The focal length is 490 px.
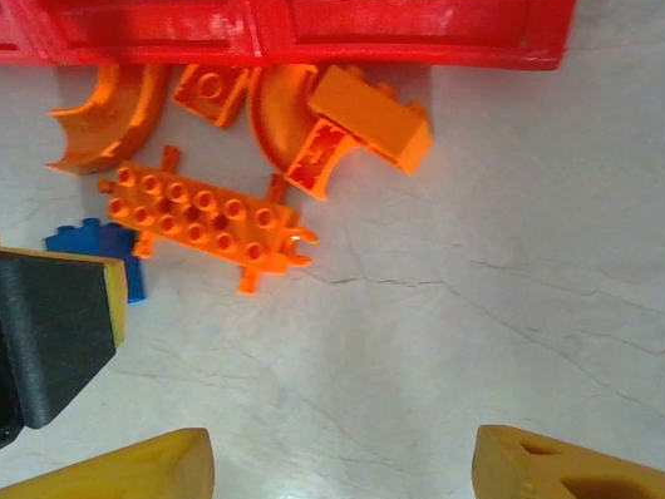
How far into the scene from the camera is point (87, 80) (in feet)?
0.94

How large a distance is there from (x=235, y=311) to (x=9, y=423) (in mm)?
110

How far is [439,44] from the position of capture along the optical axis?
7.58 inches

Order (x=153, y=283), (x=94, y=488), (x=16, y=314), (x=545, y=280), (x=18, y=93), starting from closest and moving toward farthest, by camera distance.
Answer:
(x=94, y=488) < (x=16, y=314) < (x=545, y=280) < (x=153, y=283) < (x=18, y=93)

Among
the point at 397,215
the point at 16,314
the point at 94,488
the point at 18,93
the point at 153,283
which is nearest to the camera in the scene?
the point at 94,488

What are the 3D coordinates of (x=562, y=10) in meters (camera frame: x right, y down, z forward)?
(0.079, -0.082, 0.171)

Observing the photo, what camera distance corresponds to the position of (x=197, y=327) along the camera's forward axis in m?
0.25

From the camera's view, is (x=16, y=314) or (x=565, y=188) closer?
(x=16, y=314)

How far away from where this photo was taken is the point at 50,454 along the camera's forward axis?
0.27m

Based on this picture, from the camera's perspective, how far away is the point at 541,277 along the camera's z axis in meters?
0.21

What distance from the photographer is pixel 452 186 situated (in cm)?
22.1

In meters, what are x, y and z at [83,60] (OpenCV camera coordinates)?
(-0.124, -0.094, 0.249)

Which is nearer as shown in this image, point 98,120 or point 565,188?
point 565,188

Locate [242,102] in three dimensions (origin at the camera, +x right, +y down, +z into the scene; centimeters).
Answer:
(-4.5, -7.4, 25.2)

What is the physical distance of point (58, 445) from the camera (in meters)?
0.27

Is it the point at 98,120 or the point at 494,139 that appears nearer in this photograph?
the point at 494,139

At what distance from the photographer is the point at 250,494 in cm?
23.7

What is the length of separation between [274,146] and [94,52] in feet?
0.33

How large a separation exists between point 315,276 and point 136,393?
0.12 m

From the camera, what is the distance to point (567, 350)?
0.662 ft

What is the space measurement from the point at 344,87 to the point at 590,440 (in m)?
0.18

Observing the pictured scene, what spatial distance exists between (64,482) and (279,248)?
0.526 ft

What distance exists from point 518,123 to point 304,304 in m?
0.13
